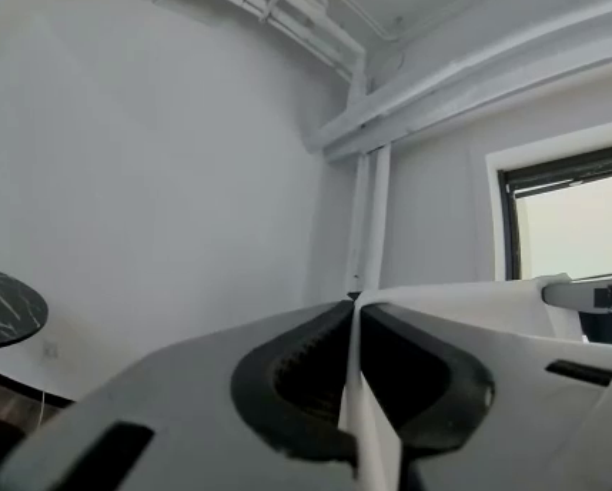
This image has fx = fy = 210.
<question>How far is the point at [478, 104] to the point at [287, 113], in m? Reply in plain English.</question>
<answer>They're about 1.37 meters apart.</answer>
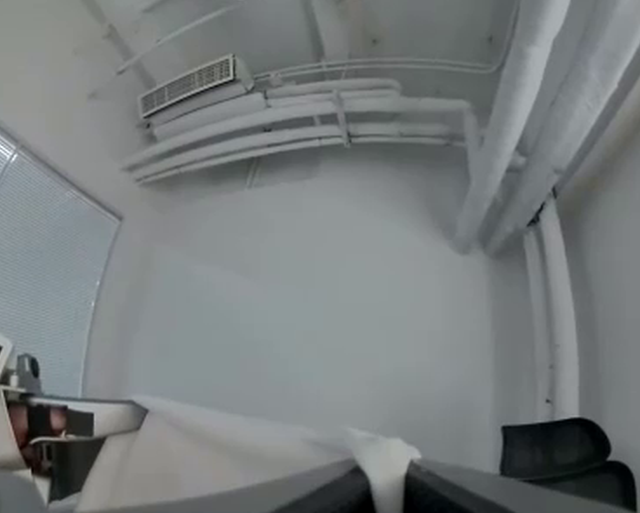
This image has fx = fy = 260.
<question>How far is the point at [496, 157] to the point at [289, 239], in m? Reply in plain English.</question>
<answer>They're about 1.41 meters apart.</answer>
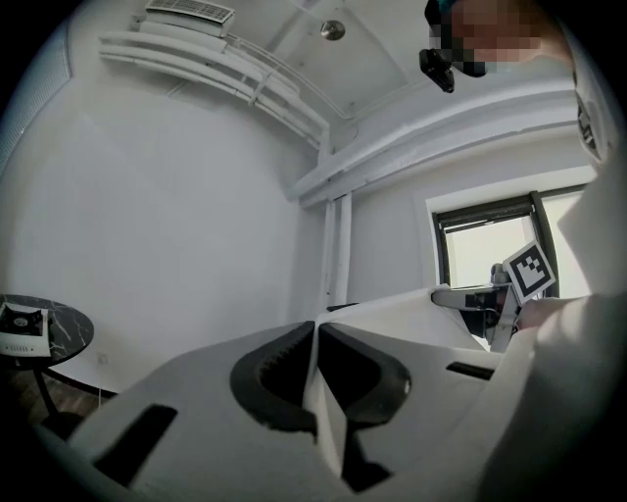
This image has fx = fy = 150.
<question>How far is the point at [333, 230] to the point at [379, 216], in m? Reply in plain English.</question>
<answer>They're about 0.44 meters apart.</answer>
